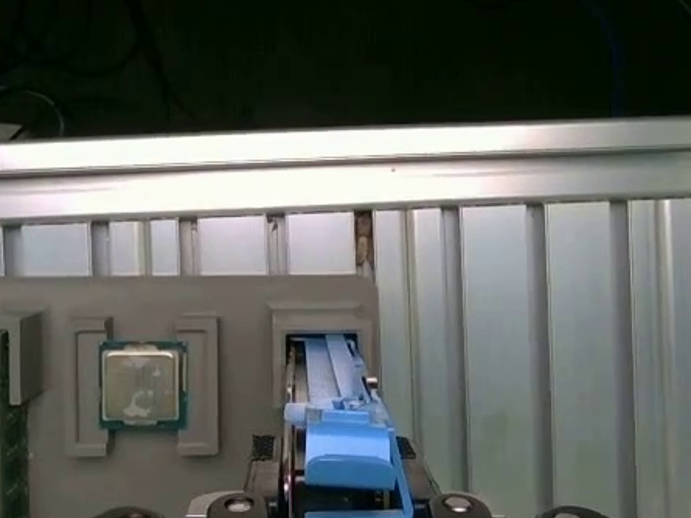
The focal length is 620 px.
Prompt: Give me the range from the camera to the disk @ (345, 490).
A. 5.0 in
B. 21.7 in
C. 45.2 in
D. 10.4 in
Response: A

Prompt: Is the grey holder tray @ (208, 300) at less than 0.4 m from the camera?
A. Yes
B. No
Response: A

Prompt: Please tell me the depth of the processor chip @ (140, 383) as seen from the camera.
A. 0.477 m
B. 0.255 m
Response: B

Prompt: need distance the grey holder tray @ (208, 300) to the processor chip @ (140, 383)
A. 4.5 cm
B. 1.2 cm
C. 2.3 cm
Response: A

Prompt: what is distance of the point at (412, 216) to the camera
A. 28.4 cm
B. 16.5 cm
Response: A

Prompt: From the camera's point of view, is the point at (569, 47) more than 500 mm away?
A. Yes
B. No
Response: A

